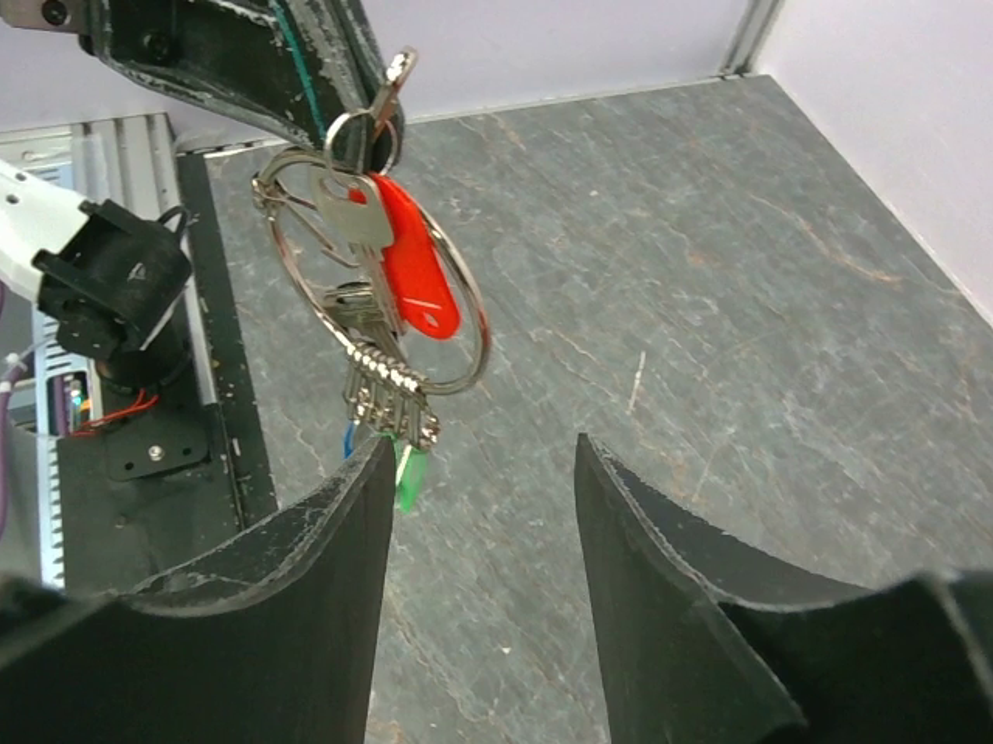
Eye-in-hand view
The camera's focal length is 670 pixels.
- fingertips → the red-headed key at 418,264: 0.05 m
